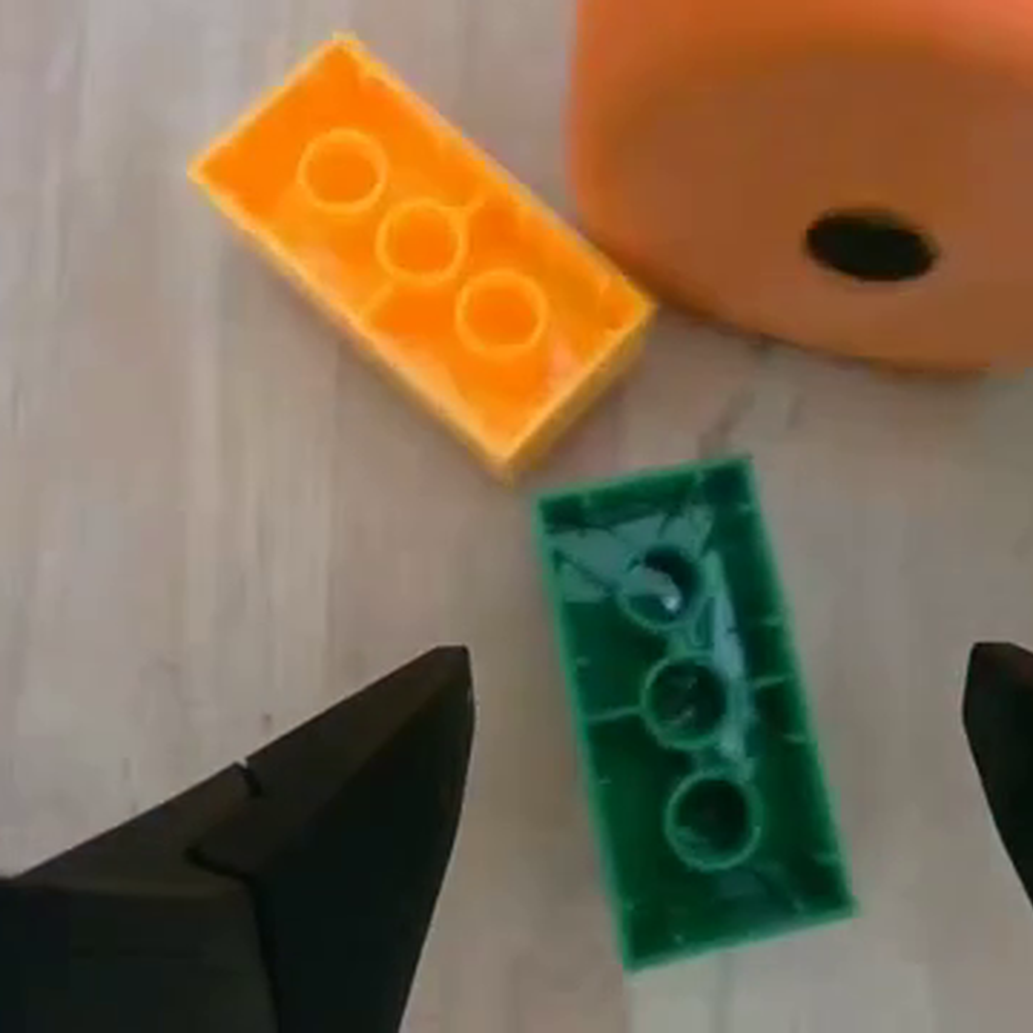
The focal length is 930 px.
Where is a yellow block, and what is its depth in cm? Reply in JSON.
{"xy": [423, 245], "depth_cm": 13.7}
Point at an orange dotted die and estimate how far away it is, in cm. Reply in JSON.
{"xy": [968, 130], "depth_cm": 9.4}
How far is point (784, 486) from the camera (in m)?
0.156
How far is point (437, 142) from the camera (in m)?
0.138
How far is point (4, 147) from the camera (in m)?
0.157
